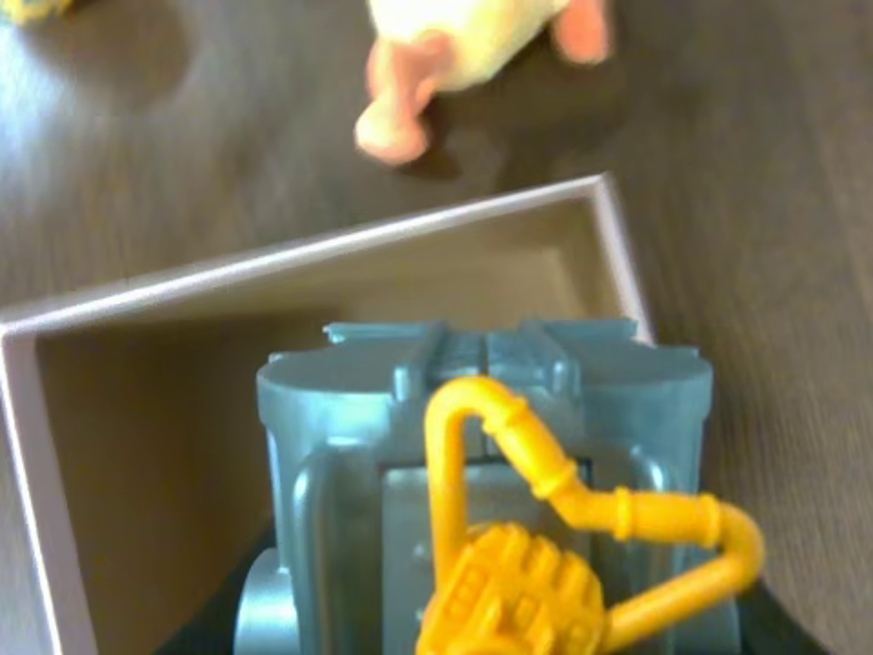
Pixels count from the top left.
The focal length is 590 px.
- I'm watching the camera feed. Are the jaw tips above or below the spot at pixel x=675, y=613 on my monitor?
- above
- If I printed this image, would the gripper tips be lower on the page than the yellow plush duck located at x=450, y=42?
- yes
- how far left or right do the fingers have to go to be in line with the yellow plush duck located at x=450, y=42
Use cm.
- 1.3 centimetres to the left
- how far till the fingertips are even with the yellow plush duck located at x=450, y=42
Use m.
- 0.194 metres
